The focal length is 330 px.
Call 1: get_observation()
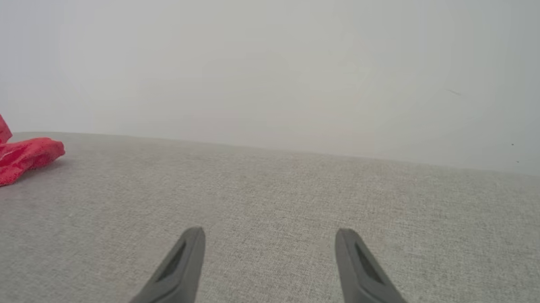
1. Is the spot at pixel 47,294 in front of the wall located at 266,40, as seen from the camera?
Yes
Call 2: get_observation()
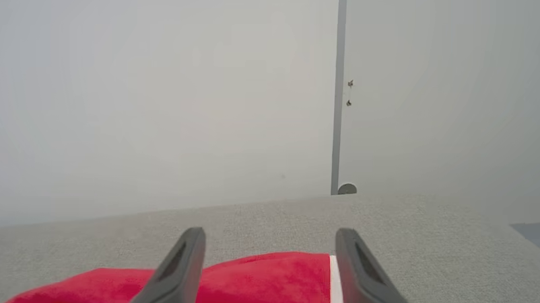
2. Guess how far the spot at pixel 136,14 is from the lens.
0.523 metres
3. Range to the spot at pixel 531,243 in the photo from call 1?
0.183 metres
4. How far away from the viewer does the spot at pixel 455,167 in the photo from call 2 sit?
0.763 metres
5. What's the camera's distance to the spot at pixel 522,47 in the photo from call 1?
0.384 metres
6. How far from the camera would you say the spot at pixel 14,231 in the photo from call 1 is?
0.224 metres
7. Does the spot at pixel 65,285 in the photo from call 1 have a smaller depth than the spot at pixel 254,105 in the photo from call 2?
Yes
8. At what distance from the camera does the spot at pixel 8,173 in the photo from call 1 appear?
0.291 metres
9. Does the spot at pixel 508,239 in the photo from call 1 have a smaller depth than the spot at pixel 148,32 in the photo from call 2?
Yes
